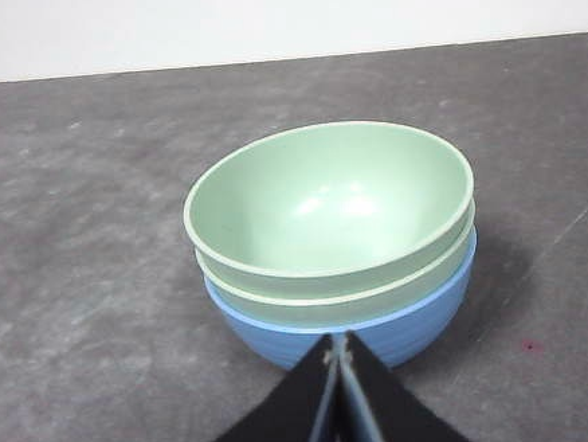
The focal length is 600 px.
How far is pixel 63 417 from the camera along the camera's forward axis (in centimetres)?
31.2

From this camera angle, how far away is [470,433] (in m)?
0.25

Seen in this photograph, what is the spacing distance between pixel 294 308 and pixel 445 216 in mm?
97

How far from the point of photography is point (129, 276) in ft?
1.36

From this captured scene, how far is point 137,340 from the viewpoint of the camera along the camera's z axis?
35.4cm

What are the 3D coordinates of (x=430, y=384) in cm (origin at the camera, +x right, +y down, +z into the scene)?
(6.4, 7.8, 28.1)

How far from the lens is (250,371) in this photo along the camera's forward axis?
1.030 feet

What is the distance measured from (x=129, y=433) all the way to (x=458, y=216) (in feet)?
0.60

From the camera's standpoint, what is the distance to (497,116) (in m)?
0.53

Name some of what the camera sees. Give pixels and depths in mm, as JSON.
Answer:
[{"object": "blue bowl", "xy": [431, 315], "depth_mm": 255}]

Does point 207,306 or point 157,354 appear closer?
point 157,354

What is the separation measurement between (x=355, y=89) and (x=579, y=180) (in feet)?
0.99

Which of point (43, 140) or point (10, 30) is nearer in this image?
point (43, 140)

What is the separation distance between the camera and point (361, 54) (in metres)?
0.76

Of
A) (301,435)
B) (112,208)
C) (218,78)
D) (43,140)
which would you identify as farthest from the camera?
(218,78)

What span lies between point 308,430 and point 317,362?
0.02m

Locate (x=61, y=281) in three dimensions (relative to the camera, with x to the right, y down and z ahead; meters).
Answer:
(-0.158, 0.041, 0.426)

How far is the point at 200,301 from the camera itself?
0.38 metres
